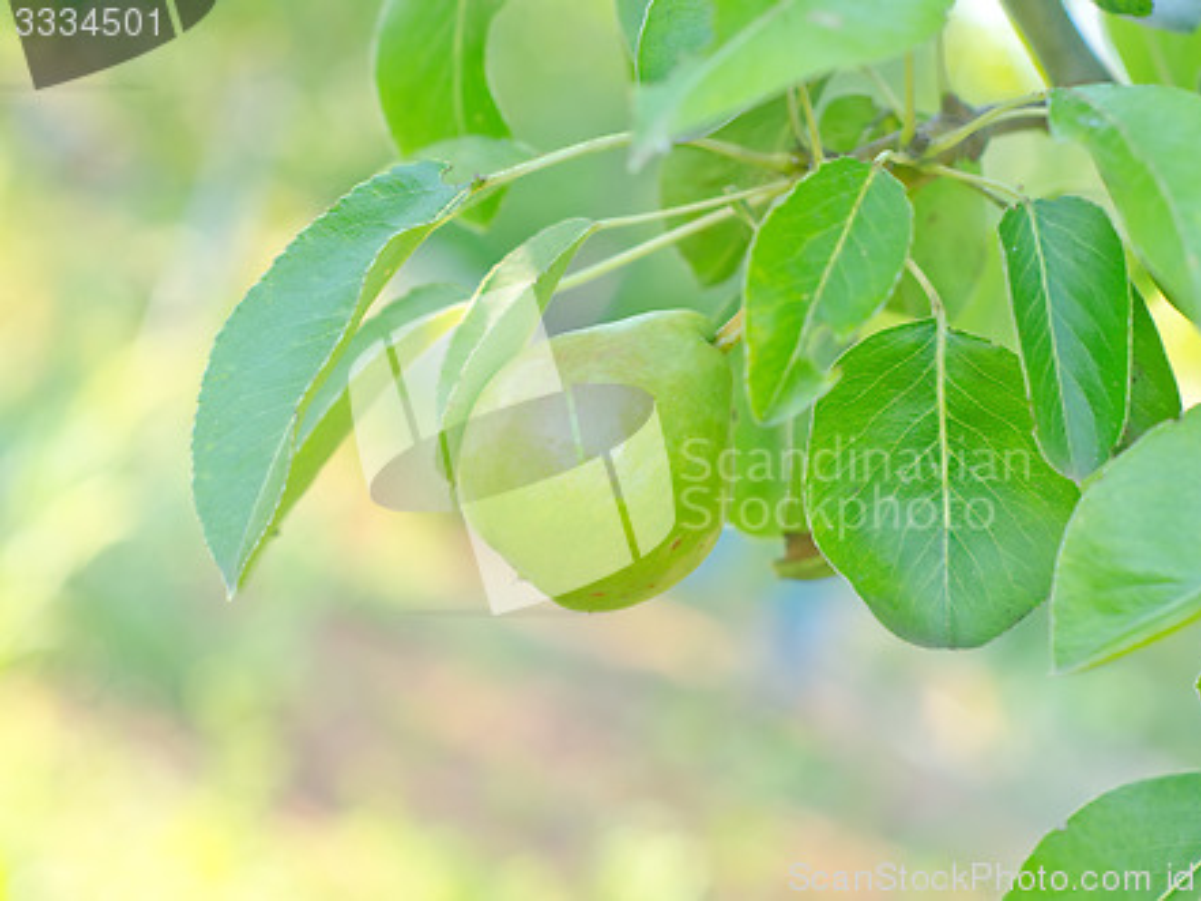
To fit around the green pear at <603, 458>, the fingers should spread 5.6 centimetres.
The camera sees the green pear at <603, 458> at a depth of 40.9 centimetres.
